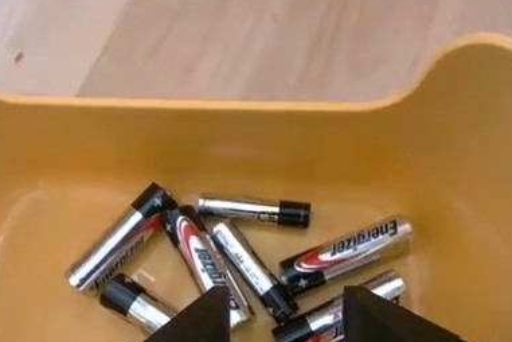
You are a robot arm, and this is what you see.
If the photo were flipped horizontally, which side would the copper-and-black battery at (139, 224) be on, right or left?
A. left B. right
B
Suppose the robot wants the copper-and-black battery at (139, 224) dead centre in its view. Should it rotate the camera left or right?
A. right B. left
B
